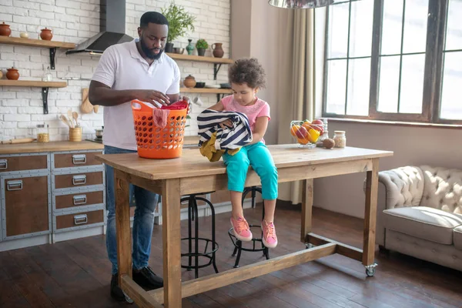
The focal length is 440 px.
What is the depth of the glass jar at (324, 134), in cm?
328.5
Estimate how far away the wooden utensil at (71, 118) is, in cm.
446.5
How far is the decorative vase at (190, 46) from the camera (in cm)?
512.5
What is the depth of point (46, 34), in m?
4.090
